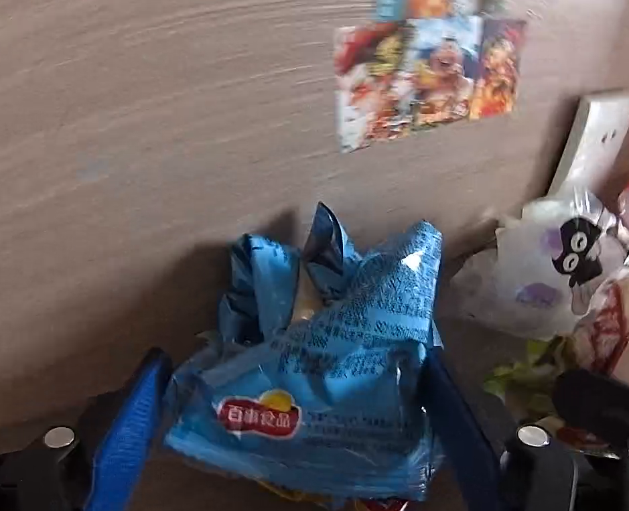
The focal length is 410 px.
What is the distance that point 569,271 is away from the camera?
0.412ft

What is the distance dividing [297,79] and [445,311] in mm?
119

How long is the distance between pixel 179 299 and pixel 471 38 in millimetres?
129

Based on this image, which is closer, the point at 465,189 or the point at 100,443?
the point at 100,443

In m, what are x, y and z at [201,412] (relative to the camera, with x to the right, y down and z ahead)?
(-0.028, 0.040, 0.095)

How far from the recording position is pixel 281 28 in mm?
88

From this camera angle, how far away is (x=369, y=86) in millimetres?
111

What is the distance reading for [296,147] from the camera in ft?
0.37

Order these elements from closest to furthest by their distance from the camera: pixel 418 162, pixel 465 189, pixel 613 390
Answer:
pixel 613 390 < pixel 418 162 < pixel 465 189

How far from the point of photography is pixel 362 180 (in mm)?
135

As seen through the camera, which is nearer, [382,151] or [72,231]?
[72,231]

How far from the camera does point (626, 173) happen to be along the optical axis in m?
0.25

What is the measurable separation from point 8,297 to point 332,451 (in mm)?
99

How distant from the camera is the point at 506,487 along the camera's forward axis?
0.06m

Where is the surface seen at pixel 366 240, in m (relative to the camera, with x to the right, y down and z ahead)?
(0.020, -0.006, 0.155)

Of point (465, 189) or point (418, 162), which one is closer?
point (418, 162)

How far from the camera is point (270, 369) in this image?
3.63 inches

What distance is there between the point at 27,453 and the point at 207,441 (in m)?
0.04

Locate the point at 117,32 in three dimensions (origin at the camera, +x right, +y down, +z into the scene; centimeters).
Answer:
(-4.1, -4.7, 7.1)

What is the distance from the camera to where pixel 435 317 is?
6.76 inches

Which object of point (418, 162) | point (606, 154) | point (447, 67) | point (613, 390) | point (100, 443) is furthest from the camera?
point (606, 154)

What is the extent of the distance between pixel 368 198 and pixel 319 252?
0.124ft

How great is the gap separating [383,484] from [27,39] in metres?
0.13
